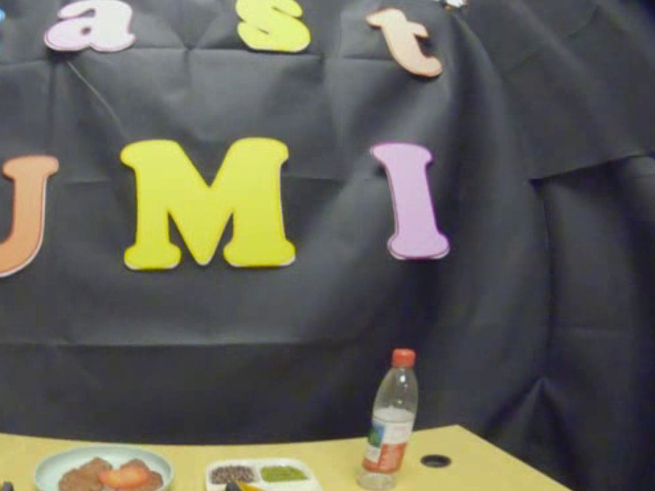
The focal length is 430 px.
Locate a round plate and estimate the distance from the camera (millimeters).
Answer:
(103, 478), 443 millimeters

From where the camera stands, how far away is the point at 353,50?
40.96 inches

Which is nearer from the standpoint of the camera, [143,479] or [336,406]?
[143,479]

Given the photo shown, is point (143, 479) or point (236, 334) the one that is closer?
point (143, 479)

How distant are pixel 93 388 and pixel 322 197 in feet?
2.23

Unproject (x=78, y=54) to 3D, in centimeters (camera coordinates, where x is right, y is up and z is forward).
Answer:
(-52.1, 56.1, 81.0)

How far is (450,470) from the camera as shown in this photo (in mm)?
622

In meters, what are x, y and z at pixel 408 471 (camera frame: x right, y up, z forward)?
(0.181, -0.408, 0.624)

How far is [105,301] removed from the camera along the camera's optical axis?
0.76 m

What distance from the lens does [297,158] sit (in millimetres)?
950

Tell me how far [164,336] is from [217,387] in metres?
0.16

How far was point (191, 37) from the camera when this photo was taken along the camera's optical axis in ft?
2.99

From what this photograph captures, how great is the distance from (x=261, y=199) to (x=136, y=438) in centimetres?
64.1

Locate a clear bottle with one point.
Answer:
(392, 422)

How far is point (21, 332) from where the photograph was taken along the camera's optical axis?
673 millimetres

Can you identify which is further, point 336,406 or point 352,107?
point 352,107

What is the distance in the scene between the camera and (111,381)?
0.73 meters

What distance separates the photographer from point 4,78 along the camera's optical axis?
2.407 ft

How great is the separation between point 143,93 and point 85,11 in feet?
1.19

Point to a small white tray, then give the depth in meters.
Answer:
[265,478], 0.541 meters
